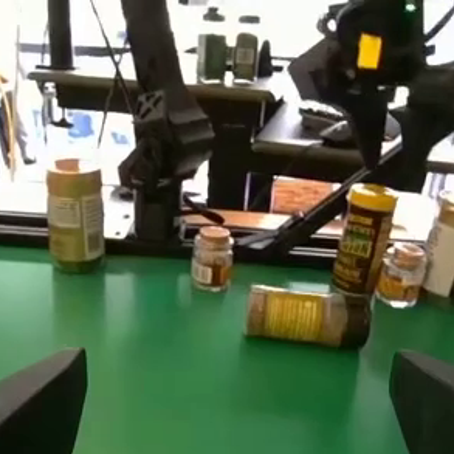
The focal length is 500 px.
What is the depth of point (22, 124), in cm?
246.1
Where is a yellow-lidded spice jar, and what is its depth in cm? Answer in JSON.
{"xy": [371, 199], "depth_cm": 48.4}
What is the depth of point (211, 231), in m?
0.50
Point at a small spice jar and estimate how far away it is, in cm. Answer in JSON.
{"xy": [213, 240], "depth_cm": 49.7}
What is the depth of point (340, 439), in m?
0.34
